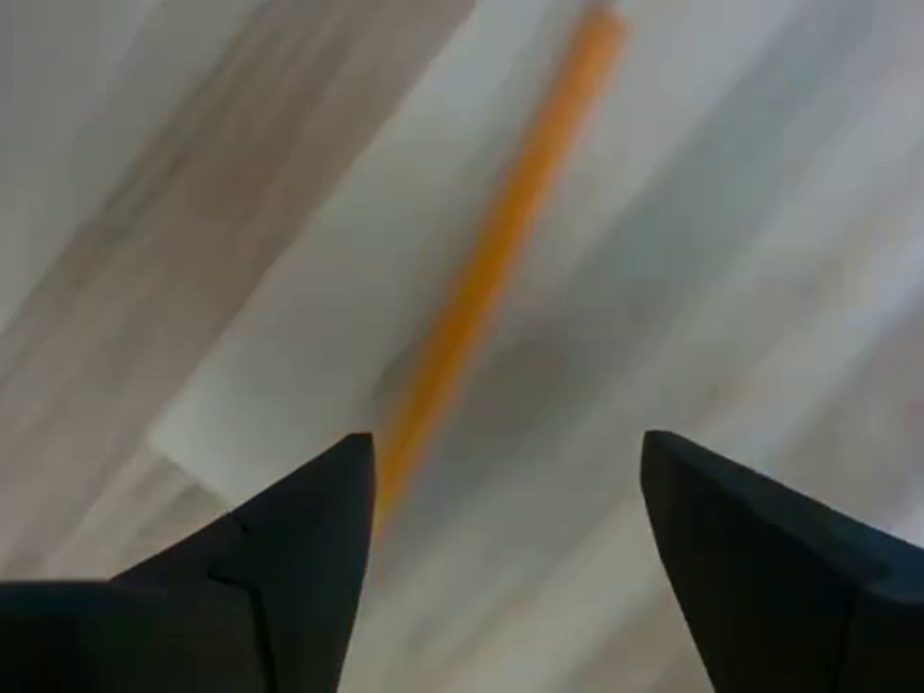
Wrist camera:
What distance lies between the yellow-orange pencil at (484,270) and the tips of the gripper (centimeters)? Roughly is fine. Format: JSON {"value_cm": 4}
